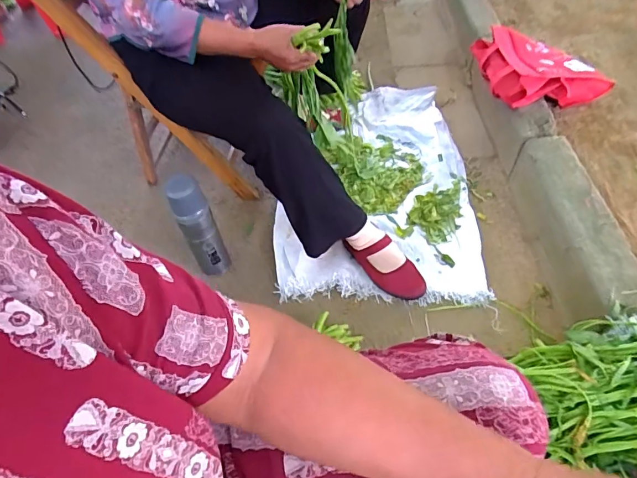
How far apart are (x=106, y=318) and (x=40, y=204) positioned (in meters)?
0.067

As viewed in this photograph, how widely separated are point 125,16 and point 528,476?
843 mm

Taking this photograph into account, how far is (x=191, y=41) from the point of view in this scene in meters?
0.709

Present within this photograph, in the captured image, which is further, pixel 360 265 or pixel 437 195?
pixel 437 195

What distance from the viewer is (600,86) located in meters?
1.134

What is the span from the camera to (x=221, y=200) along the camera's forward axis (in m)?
1.202

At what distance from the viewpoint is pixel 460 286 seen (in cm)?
95.7

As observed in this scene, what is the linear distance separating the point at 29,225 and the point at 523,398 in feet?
1.191

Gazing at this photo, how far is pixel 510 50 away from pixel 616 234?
591 millimetres

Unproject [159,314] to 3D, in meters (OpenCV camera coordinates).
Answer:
(-0.095, 0.044, 0.246)

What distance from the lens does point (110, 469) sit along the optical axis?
0.716ft

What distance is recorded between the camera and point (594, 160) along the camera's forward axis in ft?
3.519

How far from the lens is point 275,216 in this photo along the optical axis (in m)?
1.126

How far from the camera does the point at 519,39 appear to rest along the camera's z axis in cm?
119.7

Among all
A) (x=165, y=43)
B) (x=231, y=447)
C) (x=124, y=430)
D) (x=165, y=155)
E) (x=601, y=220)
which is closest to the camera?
(x=124, y=430)

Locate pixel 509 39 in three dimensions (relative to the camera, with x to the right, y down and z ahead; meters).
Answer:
(0.526, -0.554, 1.179)

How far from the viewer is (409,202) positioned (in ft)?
3.662

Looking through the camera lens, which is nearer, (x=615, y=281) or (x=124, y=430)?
(x=124, y=430)

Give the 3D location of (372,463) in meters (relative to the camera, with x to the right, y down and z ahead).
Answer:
(0.037, 0.156, 0.305)

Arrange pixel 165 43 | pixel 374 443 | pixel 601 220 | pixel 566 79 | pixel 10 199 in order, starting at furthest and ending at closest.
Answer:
pixel 566 79 > pixel 601 220 > pixel 165 43 > pixel 374 443 > pixel 10 199

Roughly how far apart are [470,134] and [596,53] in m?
0.438

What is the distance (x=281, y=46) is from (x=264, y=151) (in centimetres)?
19.2

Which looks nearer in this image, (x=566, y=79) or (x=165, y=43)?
(x=165, y=43)
